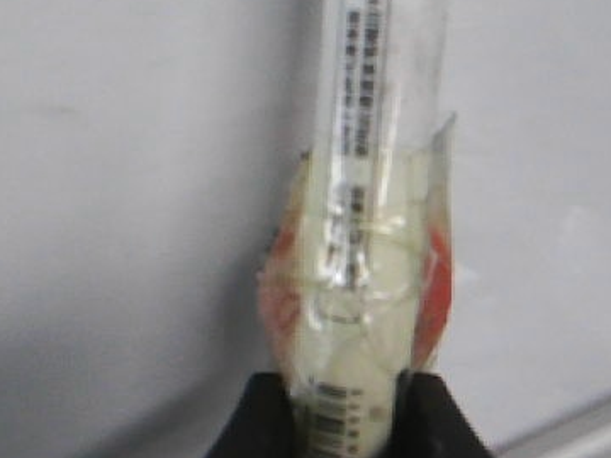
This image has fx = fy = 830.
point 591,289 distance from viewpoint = 174 millimetres
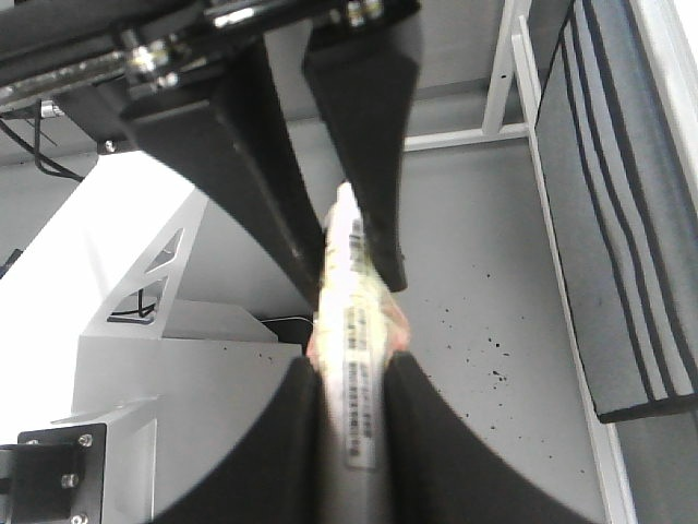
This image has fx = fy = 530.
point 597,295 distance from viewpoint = 555 millimetres
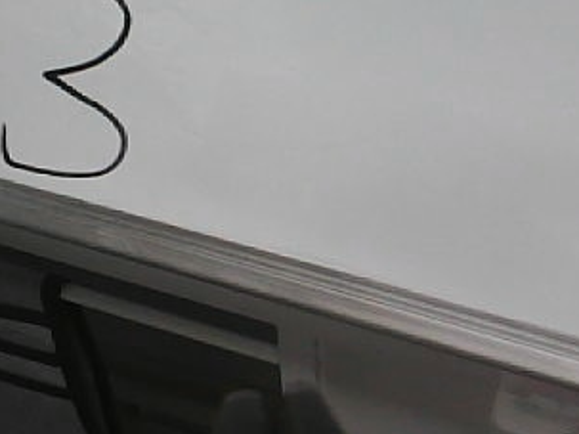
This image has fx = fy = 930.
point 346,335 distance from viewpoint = 398 millimetres
